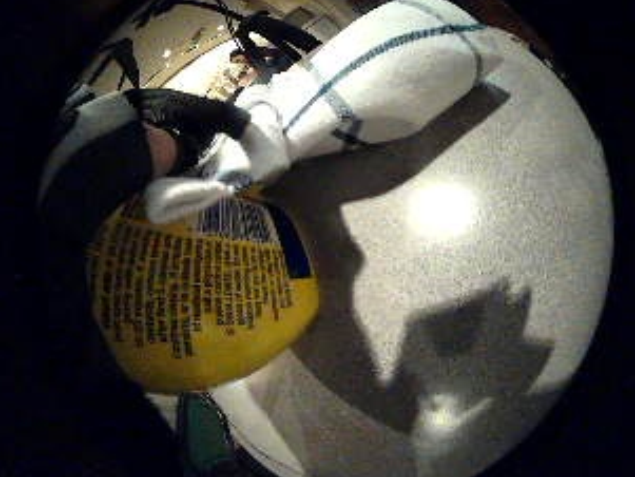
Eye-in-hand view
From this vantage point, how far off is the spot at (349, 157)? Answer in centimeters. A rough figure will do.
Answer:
8
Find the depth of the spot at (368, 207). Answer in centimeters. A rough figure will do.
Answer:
6
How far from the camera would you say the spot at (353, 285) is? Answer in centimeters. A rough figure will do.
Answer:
6
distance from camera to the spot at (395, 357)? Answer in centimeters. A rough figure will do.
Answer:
4
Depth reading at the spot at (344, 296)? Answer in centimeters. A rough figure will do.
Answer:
6
